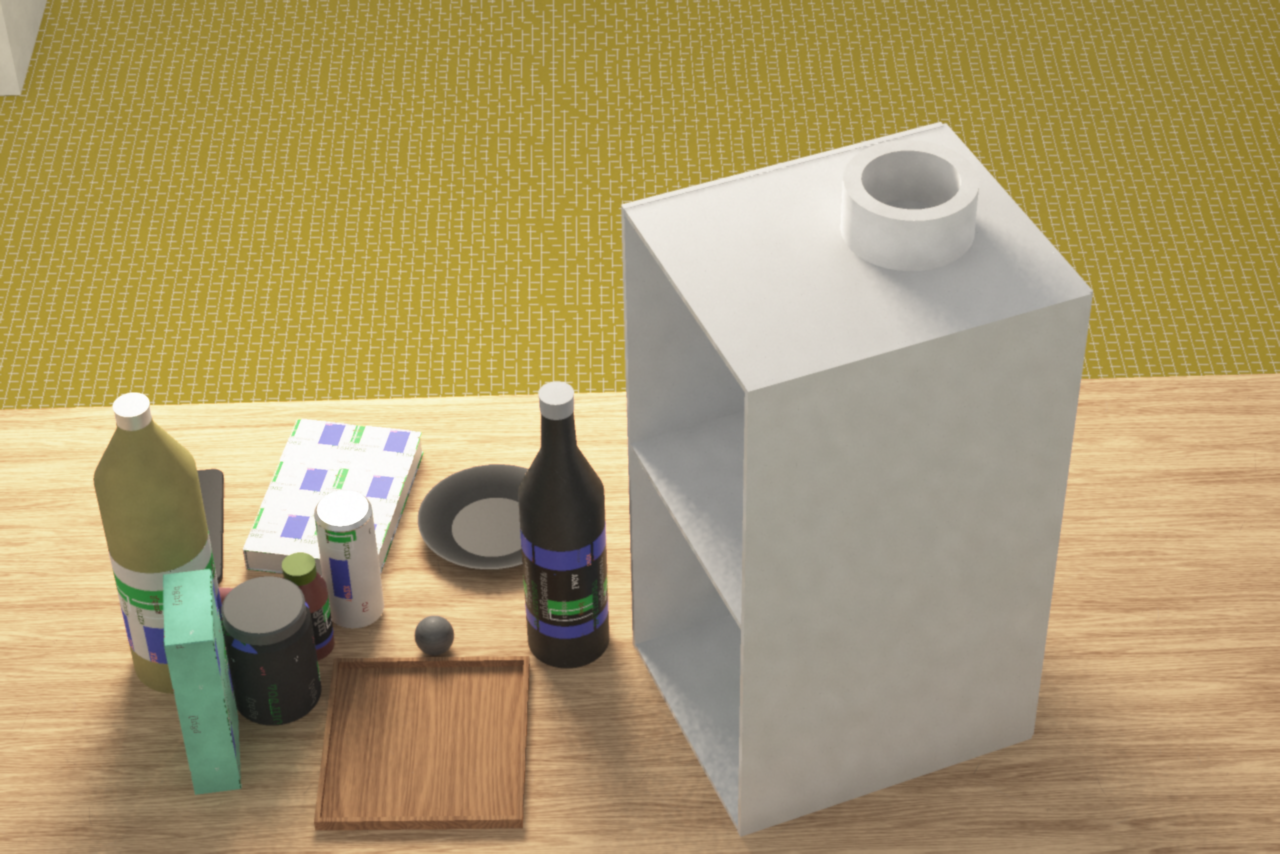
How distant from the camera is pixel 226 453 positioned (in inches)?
99.00

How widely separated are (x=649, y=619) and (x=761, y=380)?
525mm

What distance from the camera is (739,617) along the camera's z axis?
1983 millimetres

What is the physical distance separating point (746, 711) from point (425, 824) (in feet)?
1.025

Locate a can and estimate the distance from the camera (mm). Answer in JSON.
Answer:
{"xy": [349, 558], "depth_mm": 2265}

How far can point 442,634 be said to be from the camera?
89.86 inches

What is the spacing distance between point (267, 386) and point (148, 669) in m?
1.496

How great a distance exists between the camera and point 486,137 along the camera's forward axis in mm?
4192

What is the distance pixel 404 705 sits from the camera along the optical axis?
88.80 inches

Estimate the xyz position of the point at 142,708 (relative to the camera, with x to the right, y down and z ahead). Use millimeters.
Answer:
(-449, 254, 2262)

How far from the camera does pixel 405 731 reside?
87.89 inches

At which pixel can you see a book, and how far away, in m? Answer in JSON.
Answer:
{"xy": [325, 471], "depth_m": 2.453}

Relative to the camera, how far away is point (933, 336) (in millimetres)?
1848

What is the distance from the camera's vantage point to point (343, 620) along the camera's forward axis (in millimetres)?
2320

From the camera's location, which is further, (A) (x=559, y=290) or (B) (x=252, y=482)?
(A) (x=559, y=290)

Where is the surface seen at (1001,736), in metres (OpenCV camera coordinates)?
(0.317, 0.271, 2.199)

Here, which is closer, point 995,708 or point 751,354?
point 751,354

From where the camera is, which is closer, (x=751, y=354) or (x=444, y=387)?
(x=751, y=354)

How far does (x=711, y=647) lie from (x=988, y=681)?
28.1 centimetres
